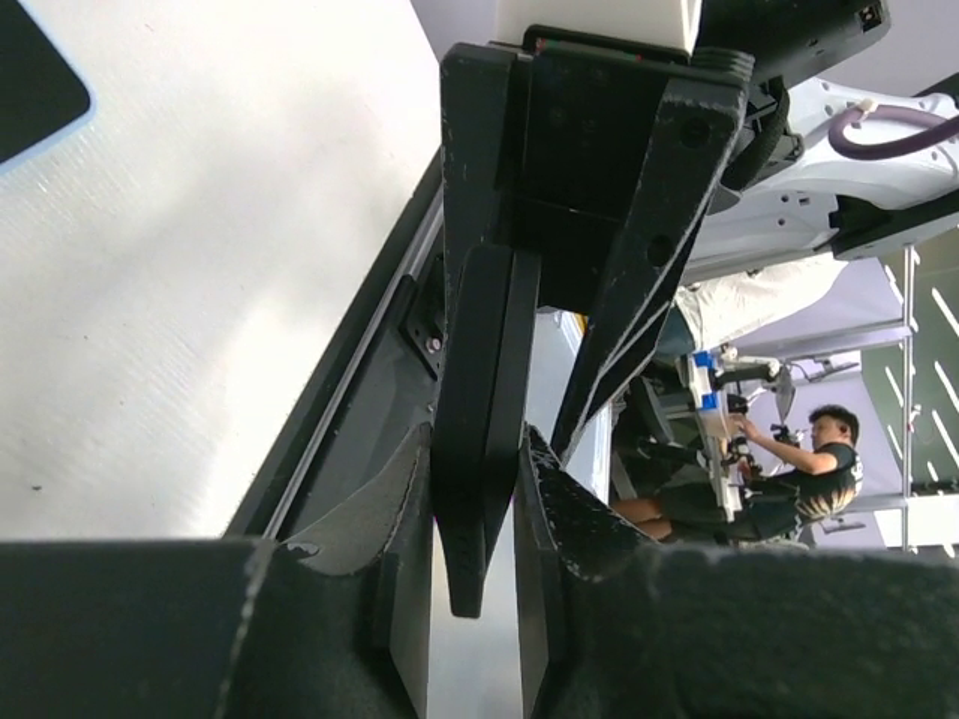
Is the black phone at (45, 98) beyond where the jaws end up after a 9 centimetres advance along their pointing direction? Yes or no?
Yes
What side-to-side motion aligns the claw with the black phone at (45, 98)? Reply in plain English.
For the black phone at (45, 98): 18.2 centimetres to the left.
